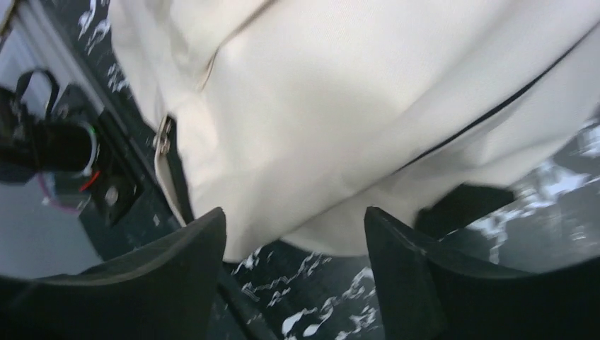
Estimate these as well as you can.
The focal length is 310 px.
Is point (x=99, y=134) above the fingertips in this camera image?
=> yes
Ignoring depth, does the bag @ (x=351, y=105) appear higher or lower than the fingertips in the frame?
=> higher
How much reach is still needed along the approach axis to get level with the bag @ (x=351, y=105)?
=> 56 mm
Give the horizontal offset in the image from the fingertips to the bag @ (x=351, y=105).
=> 37 mm to the right
